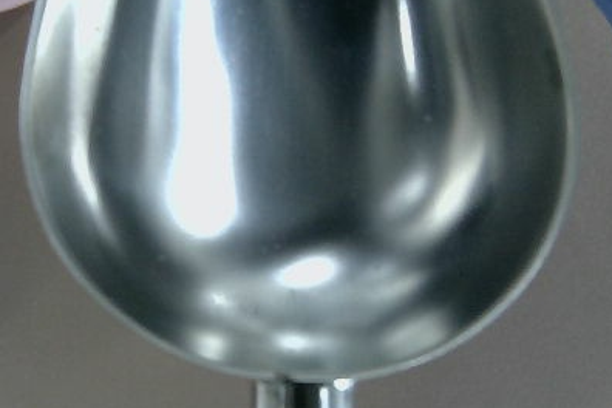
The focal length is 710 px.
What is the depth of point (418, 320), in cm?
12.5
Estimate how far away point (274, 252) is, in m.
0.124
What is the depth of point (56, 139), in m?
0.129
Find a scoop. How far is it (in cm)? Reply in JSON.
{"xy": [299, 132], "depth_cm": 12.8}
